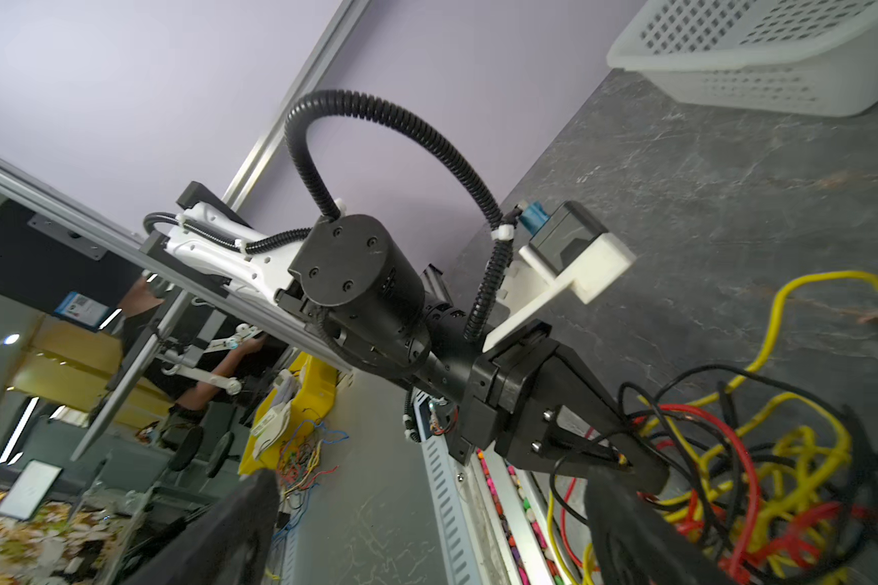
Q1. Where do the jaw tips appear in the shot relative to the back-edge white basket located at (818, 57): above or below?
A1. Below.

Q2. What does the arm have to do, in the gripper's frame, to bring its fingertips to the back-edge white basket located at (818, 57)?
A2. Right: 27.0 cm; up: 11.7 cm; forward: 21.2 cm.

